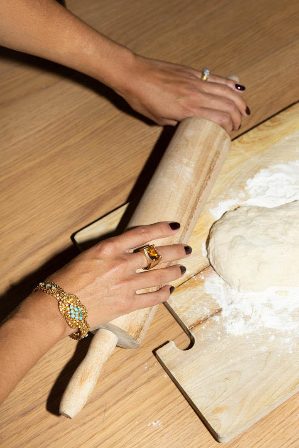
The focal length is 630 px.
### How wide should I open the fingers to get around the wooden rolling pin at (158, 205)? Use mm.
About 73 mm

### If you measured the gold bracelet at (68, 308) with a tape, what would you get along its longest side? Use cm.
About 6.8 cm

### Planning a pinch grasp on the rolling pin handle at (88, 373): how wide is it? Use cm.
About 2.4 cm

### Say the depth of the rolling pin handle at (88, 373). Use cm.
About 66.2 cm

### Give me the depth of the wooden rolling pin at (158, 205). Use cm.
About 74.4 cm

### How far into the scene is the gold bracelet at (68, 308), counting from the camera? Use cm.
About 65.3 cm

